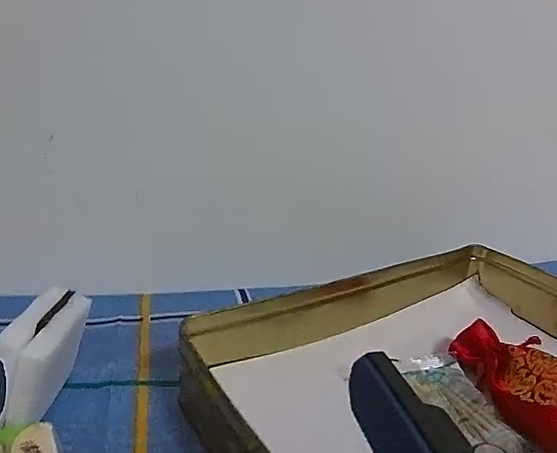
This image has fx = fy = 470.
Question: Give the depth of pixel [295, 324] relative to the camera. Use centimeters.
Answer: Its depth is about 30.1 centimeters.

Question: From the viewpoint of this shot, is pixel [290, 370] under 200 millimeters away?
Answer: no

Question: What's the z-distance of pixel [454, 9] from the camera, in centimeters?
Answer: I'd estimate 37.2 centimeters.

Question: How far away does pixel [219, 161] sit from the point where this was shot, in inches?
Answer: Roughly 14.5 inches from the viewpoint.

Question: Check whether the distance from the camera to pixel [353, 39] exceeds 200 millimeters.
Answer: yes

